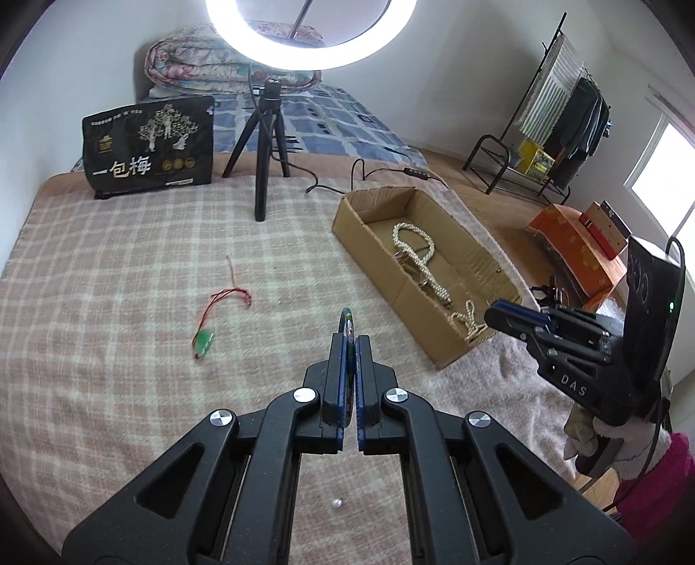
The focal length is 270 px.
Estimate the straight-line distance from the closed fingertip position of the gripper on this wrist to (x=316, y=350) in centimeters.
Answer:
14.6

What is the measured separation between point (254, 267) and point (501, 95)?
233.6 cm

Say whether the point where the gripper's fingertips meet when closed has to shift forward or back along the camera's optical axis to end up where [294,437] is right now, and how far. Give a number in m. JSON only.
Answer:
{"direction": "back", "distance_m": 0.069}

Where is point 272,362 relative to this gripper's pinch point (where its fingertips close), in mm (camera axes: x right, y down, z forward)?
(-73, 50, 111)

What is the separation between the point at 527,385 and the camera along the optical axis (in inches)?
11.92

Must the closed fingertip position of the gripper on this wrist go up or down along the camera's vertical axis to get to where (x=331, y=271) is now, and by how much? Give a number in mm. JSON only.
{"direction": "up", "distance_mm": 38}

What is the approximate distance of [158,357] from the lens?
20.3cm

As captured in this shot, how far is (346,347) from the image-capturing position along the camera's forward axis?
0.362ft

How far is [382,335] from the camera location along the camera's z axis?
298 mm

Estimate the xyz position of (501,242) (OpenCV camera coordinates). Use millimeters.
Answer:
(826, -172, 1272)

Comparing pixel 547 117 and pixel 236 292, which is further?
pixel 547 117

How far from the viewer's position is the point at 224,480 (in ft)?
0.153

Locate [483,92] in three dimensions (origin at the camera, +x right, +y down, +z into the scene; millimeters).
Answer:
(1043, -1402, 1518)

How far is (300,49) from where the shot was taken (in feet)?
0.797

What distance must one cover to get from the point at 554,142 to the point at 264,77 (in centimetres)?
238.2

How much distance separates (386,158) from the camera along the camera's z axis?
2.243ft

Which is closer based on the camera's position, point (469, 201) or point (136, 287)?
point (136, 287)

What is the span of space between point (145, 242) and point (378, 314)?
1.045 feet

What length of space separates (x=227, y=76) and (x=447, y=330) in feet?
3.573

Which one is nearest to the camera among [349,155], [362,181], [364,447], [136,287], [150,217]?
[364,447]

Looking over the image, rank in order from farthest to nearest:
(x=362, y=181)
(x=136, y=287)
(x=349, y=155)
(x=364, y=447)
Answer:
(x=349, y=155)
(x=362, y=181)
(x=136, y=287)
(x=364, y=447)

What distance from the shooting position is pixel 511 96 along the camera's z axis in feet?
5.127

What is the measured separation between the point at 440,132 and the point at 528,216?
3.202ft

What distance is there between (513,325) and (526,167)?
2205 mm

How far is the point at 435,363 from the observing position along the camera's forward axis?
293 mm

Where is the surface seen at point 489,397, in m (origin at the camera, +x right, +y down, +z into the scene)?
(0.179, 0.156, 0.280)

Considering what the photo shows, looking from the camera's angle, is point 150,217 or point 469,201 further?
point 469,201
